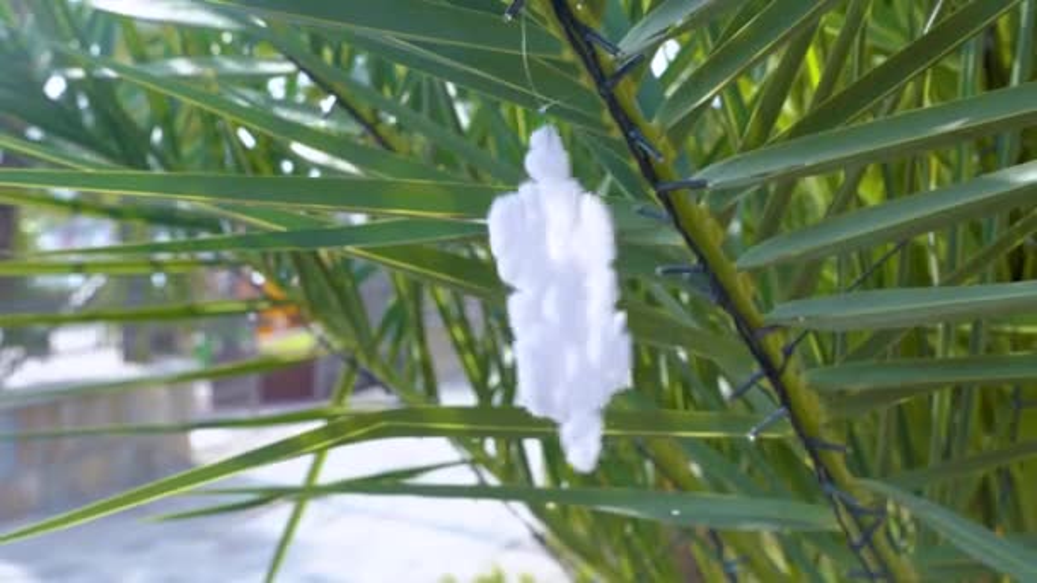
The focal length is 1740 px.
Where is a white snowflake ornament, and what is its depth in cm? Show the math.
Location: (563, 297)
Opposite edges: (539, 130), (587, 471)
Span in the image = sqrt((587 - 539)^2 + (471 - 130)^2) = 344 px
True span: about 10.5 cm
Distance = focal length * true span / span in the image = 1740 * 10.5 / 344 = 53.1 cm
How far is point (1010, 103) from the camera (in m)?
0.56
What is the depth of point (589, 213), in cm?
52.9
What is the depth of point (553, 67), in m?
0.61
